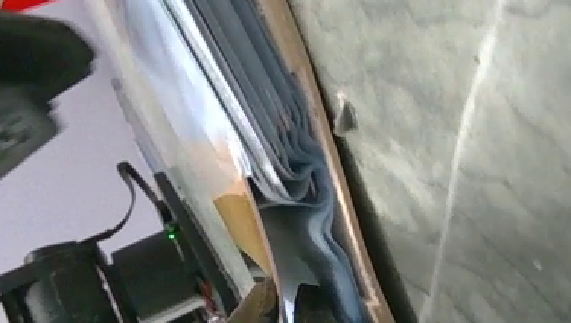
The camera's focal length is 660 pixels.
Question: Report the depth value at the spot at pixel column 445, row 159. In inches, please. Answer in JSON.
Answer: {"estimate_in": 3.2}

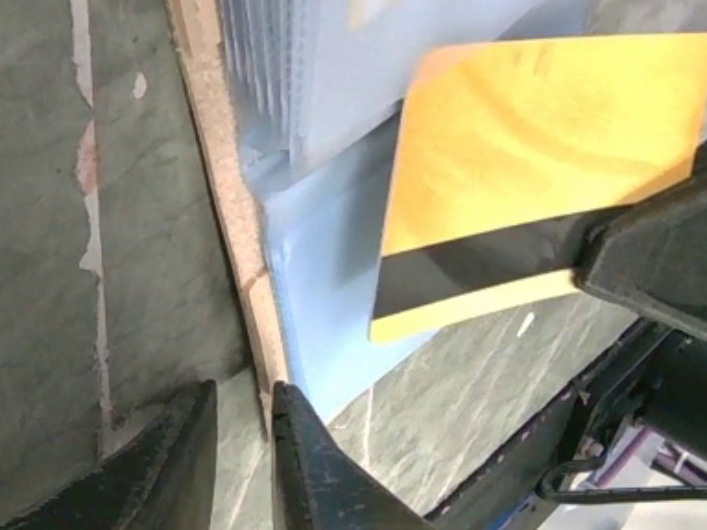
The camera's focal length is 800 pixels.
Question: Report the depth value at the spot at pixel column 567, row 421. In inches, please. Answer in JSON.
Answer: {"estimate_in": 16.2}

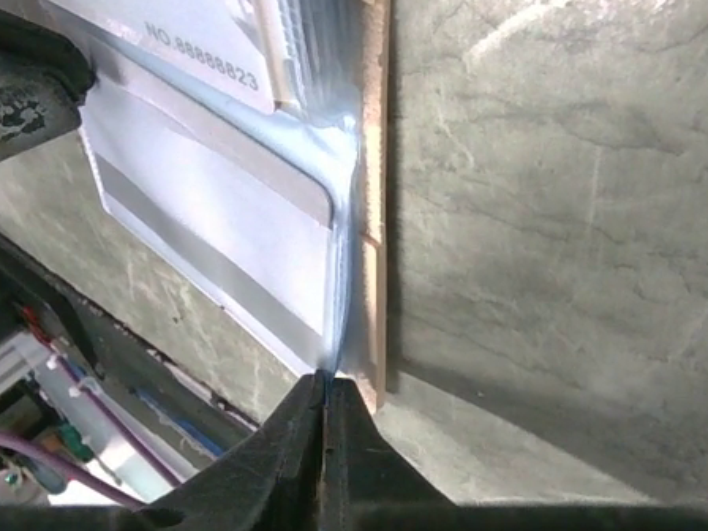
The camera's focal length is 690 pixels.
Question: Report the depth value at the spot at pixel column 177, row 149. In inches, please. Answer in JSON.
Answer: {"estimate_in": 5.8}

